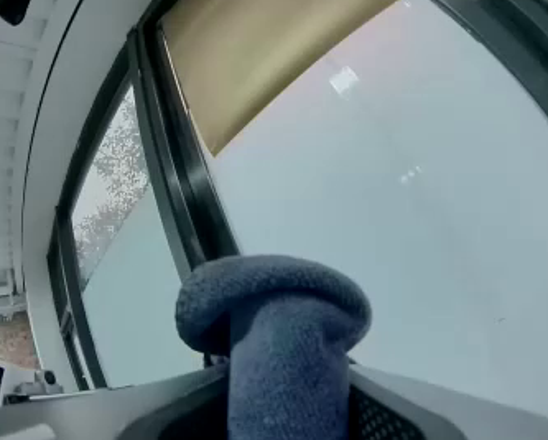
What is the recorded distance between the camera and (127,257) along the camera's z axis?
1.029m

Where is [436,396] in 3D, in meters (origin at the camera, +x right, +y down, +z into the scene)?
(0.054, 0.059, 0.060)

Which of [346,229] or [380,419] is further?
[346,229]

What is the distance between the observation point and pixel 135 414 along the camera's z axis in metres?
0.054

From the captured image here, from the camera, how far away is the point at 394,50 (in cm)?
38.2

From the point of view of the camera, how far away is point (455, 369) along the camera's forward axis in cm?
30.4

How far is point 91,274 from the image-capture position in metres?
1.395

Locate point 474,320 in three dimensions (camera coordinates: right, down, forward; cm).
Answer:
(31.4, 15.3, 29.6)

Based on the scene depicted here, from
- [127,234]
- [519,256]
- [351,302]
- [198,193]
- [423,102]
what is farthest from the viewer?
[127,234]

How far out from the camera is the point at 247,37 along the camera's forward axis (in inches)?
22.90

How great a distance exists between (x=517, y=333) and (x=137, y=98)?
49.92 inches

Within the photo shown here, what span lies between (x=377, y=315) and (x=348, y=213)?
19.3 centimetres

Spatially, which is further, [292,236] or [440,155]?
[292,236]

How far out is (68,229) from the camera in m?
1.734

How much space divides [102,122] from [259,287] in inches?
67.29

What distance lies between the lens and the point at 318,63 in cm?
47.2

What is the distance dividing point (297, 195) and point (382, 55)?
12.54 inches

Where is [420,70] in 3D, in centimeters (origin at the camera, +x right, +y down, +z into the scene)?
(24.7, -26.7, 35.7)

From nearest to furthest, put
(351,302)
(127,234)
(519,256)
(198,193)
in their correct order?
(351,302), (519,256), (198,193), (127,234)

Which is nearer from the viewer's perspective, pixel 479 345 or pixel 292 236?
pixel 479 345

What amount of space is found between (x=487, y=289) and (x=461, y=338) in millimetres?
92

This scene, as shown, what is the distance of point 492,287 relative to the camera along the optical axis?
284 mm

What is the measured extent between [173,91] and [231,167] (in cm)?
43.9
